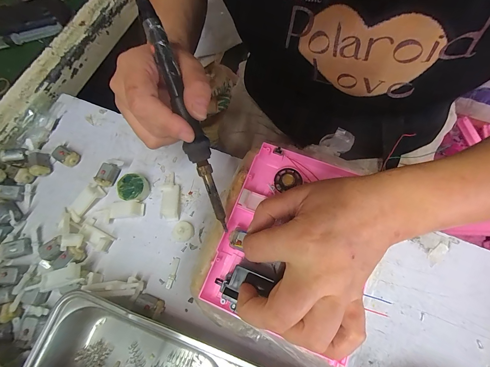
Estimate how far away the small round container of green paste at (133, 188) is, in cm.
28.2
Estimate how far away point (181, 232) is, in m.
0.266
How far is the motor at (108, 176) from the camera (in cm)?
29.1
